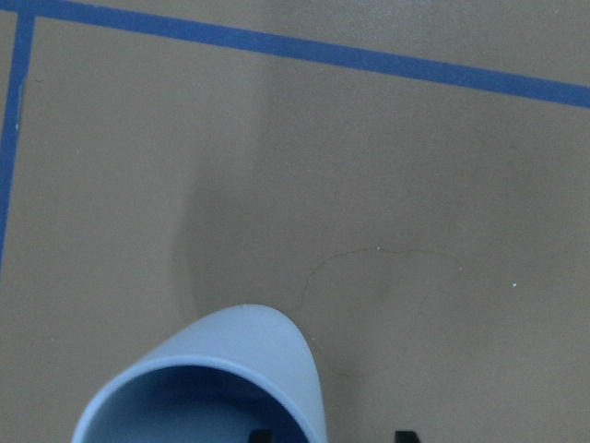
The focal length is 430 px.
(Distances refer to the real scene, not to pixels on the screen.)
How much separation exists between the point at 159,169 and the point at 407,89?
134 mm

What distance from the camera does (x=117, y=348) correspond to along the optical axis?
9.23 inches

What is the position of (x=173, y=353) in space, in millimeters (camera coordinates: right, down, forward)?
(-40, 44, 142)

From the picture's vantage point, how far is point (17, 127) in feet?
0.741

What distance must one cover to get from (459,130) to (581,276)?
0.319 feet

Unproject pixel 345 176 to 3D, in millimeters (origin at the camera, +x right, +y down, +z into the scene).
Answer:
(26, -22, 219)

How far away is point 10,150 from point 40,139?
18 millimetres

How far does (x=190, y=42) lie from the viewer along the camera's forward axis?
0.217 meters

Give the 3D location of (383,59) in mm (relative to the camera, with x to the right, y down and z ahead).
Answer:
(44, -80, 211)

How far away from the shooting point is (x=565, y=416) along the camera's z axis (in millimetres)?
224

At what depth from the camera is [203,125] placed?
0.220 meters

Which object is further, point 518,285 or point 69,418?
point 69,418

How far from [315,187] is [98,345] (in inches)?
5.83

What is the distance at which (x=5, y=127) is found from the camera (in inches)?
8.89

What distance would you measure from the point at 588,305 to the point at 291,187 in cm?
16.4

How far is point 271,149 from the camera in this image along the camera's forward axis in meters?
0.219

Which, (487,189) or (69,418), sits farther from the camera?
(69,418)

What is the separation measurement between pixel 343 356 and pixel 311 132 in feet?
0.393

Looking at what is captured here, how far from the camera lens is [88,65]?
0.723 ft

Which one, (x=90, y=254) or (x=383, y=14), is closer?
(x=383, y=14)

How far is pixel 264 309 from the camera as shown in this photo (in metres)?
0.214
